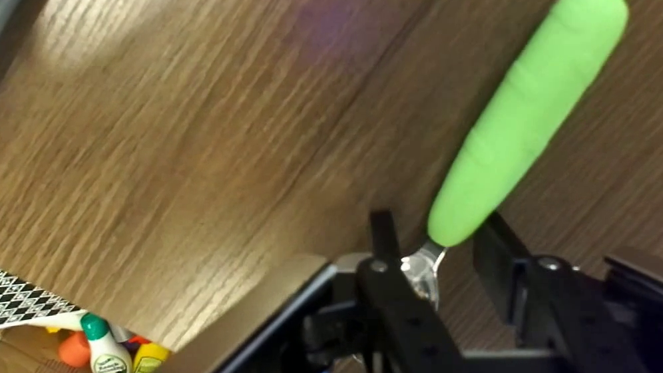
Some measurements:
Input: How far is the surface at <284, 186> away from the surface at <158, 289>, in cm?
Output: 5.9 cm
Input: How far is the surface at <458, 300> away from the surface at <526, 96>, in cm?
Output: 8.2 cm
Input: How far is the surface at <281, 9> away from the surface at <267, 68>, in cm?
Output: 1.7 cm
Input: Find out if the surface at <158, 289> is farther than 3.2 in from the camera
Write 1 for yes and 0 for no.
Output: 1
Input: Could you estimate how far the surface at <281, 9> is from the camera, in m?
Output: 0.141 m
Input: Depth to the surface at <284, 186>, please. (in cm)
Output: 16.2 cm
